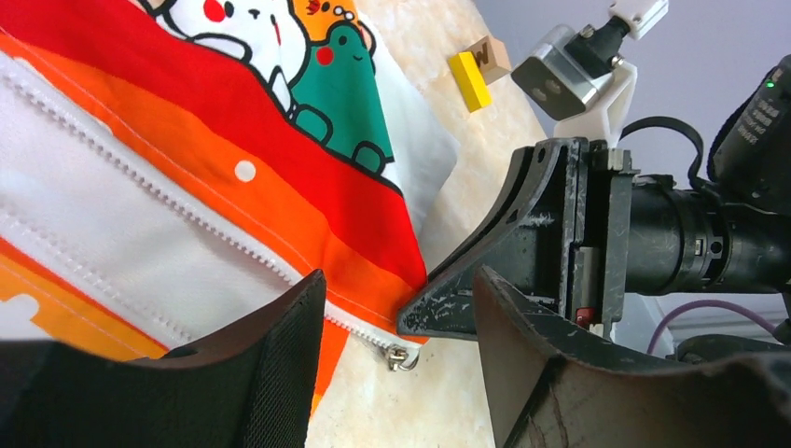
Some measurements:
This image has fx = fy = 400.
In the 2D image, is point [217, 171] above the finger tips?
Yes.
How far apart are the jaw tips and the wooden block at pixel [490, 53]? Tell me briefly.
approx 27.4 centimeters
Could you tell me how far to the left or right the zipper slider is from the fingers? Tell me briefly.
0.3 centimeters left, roughly.
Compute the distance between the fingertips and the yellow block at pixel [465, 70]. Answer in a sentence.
I'd put it at 24.8 centimeters.
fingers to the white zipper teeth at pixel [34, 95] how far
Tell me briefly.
Around 13.9 centimeters, I'd say.
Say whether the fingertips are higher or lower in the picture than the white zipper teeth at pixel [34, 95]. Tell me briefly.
In the picture, the fingertips appear lower than the white zipper teeth at pixel [34, 95].
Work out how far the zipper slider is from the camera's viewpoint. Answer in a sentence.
Its depth is about 21.6 centimeters.
